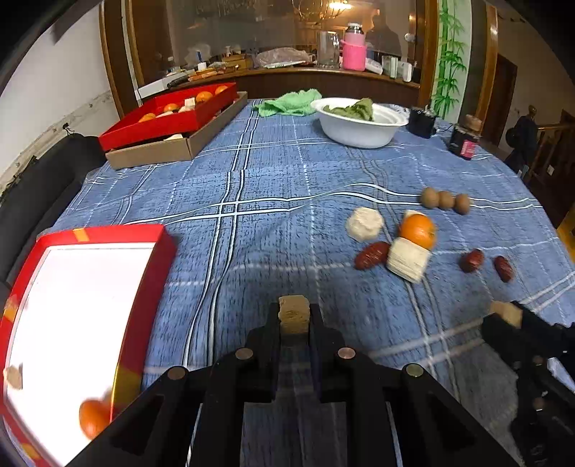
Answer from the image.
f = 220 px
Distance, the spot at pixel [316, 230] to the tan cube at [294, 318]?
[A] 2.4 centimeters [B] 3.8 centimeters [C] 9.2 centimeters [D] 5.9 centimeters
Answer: [C]
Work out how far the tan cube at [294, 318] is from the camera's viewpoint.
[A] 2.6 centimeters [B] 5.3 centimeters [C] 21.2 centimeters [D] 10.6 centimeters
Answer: [D]
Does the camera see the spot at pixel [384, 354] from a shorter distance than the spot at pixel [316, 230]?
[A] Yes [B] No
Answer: [A]
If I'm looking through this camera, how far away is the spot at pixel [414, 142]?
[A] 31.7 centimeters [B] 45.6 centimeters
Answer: [A]
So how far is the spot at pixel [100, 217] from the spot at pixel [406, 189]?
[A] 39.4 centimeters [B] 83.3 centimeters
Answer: [A]
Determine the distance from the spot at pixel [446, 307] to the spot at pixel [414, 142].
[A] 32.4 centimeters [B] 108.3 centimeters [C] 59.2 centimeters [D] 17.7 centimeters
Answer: [A]
